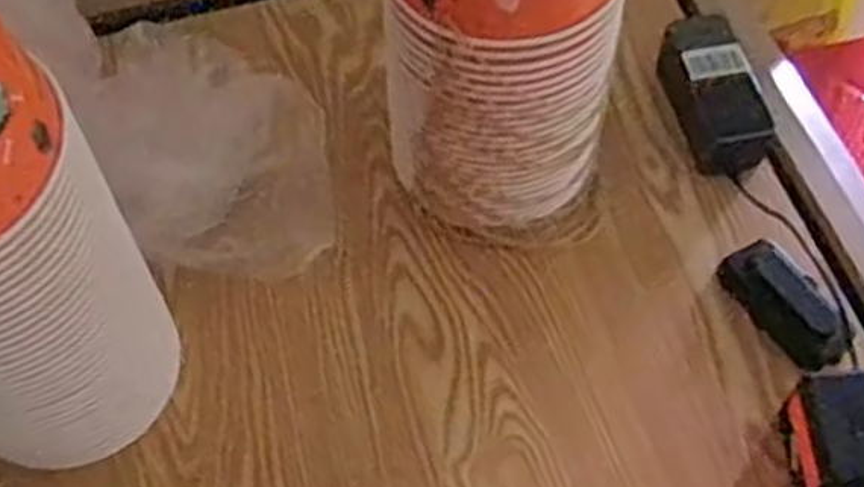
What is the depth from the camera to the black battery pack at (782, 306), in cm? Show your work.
Opposite edges: (733, 252), (841, 360)
Physical span parallel to the image plane ~ 11.4 cm
Span in pixels = sqrt((841 - 733)**2 + (360 - 252)**2) = 153 px
Focal length ~ 990 px
Distance from the camera = focal length * physical span / span in pixels = 990 * 11.4 / 153 = 73.8 cm
